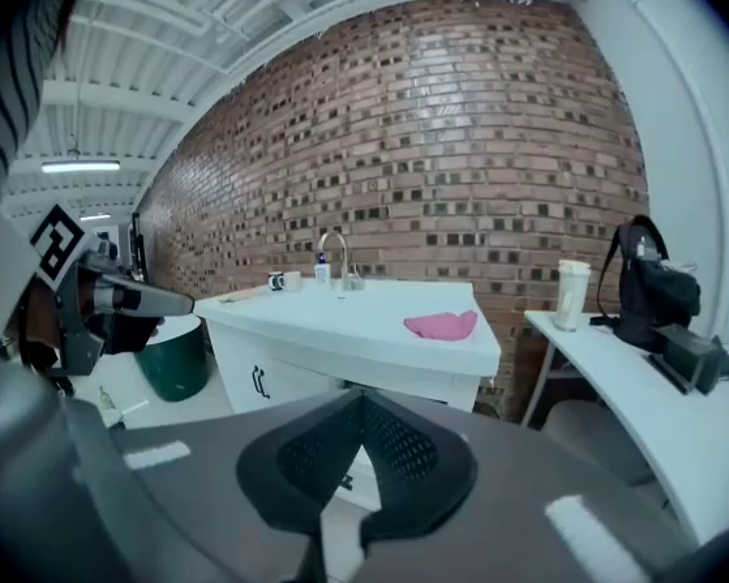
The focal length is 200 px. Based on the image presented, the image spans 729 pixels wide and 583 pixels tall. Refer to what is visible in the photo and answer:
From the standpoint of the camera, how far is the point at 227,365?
0.713 meters

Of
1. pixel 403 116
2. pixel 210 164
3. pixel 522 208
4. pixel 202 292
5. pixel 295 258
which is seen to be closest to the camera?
pixel 522 208

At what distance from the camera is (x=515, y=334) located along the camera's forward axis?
69.0cm

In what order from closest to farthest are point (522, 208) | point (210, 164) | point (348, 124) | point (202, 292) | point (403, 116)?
point (522, 208), point (403, 116), point (348, 124), point (210, 164), point (202, 292)

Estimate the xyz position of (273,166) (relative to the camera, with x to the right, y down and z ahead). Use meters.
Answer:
(-0.526, -0.721, 0.966)

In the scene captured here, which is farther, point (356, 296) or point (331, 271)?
point (331, 271)

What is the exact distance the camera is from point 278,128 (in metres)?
0.904

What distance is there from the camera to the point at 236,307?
642mm

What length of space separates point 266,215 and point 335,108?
69.2 centimetres

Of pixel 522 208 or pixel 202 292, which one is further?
pixel 202 292

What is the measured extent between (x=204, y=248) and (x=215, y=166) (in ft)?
2.253

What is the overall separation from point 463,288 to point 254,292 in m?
0.948

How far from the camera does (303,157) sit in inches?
34.85

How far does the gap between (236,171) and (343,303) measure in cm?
125.3

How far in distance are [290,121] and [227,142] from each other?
2.157 feet

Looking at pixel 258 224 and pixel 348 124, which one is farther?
pixel 258 224

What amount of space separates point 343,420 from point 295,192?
1096mm

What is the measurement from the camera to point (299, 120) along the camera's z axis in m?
0.848

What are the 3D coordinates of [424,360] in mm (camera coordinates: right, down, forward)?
(104, 120, 323)

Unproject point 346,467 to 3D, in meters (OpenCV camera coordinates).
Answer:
(-0.010, 0.099, 0.089)

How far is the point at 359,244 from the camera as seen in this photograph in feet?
2.861

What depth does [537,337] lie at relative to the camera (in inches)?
25.69

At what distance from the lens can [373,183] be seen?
2.581 ft
